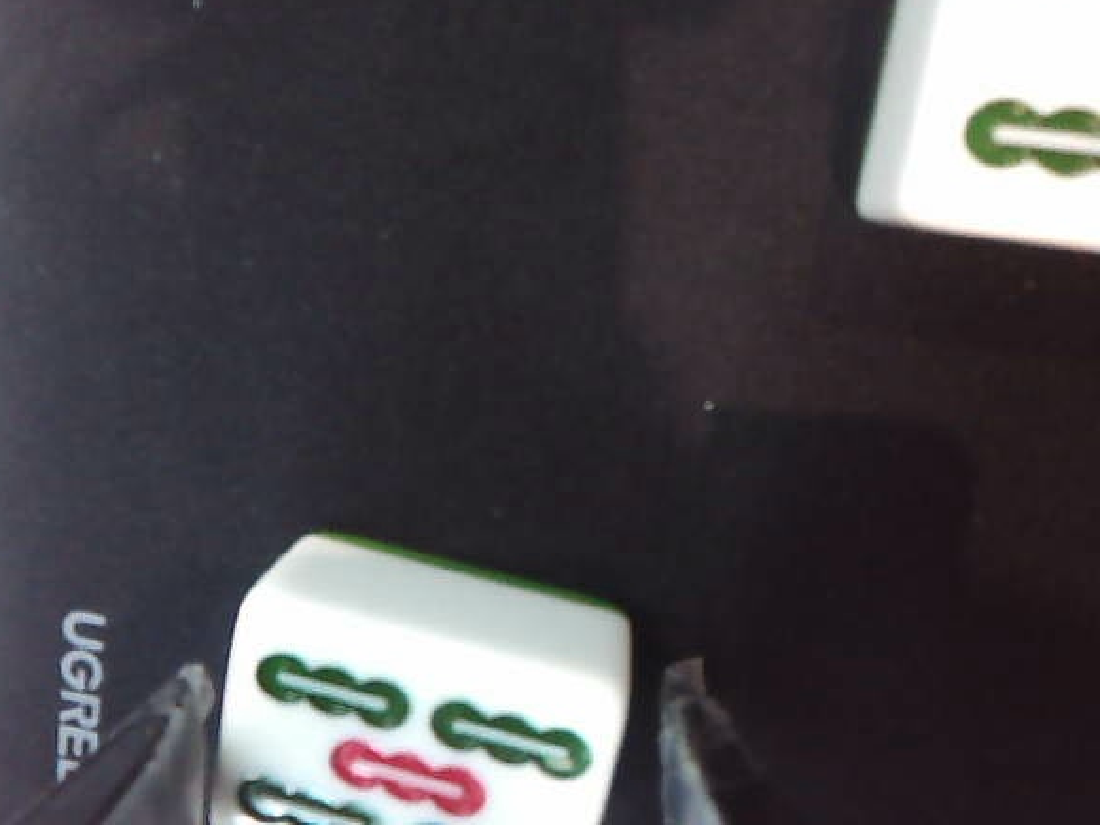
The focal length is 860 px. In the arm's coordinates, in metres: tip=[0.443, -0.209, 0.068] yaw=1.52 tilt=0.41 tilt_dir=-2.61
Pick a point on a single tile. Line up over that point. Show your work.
Single tile: pixel (428, 701)
Where the gripper would land: (426, 717)
Gap right in the picture ≈ 0.001 m
Gap up in the picture ≈ 0.003 m
Picture right, in the arm's axes = (cos(yaw), sin(yaw)) = (cos(1.52), sin(1.52)) = (0.051, 0.999)
Picture up, in the arm's axes = (-sin(yaw), cos(yaw)) = (-0.999, 0.051)
Move = gap right × picture right + gap up × picture up = 0.001 × (0.051, 0.999) + 0.003 × (-0.999, 0.051) = (-0.003, 0.001) m
Target = tip + move = (0.443, -0.209) + (-0.003, 0.001) = (0.440, -0.208) m
Length of the move = √((-0.003)² + 0.001²) = 0.003 m
Lined up before moving (within 0.02 m)? 0.003 < 0.02, so yes
